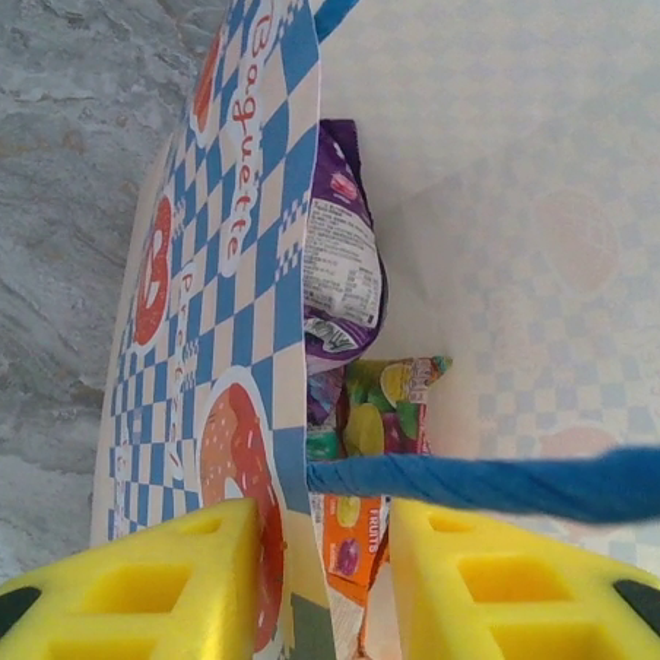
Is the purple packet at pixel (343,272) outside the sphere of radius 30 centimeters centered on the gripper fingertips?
nope

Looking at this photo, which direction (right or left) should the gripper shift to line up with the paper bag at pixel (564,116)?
right

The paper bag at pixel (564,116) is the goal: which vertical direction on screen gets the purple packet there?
up

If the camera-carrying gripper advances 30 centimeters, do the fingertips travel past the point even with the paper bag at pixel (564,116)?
yep

